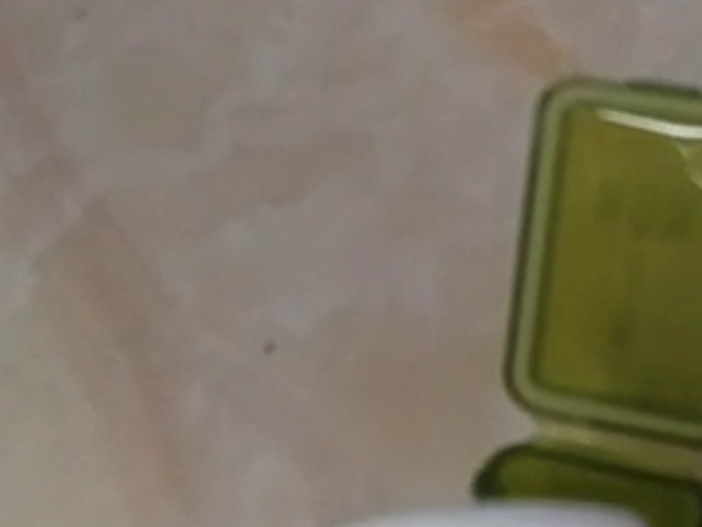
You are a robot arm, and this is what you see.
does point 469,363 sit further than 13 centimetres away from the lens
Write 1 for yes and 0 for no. 1
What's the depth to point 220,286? 19.7 centimetres
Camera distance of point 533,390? 14.6 centimetres
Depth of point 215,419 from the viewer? 18.4 centimetres
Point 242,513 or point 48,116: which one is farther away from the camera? point 48,116
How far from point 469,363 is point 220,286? 4.3 centimetres
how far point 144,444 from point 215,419 1.2 centimetres
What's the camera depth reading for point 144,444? 18.5 centimetres
